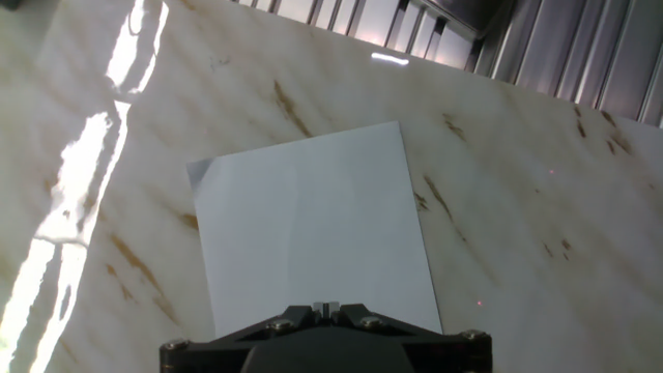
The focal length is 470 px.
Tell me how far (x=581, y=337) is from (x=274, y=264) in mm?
289

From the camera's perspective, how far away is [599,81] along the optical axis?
43.7 cm

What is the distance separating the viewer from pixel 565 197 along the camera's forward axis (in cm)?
43.2

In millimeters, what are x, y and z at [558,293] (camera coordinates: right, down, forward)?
(205, 102, 429)

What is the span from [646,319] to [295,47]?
0.410 m

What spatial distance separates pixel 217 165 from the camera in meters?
0.455

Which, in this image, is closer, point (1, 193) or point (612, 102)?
point (612, 102)

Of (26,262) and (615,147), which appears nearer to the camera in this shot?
(615,147)

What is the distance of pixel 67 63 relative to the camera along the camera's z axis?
0.469 meters

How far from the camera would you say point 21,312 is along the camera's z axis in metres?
0.462

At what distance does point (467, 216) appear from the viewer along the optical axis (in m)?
0.437

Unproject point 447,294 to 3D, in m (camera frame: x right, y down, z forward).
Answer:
(0.104, 0.105, 0.435)

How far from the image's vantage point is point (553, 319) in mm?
428

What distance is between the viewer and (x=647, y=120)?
17.06 inches

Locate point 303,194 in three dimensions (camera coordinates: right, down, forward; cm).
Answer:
(-3.0, 1.2, 44.9)

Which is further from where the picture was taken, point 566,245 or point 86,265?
point 86,265

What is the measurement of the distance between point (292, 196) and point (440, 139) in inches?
5.94

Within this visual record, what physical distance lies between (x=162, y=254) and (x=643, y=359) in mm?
456

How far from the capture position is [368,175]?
445 mm

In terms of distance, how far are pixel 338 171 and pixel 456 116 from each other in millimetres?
123

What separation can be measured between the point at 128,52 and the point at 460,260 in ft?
1.246
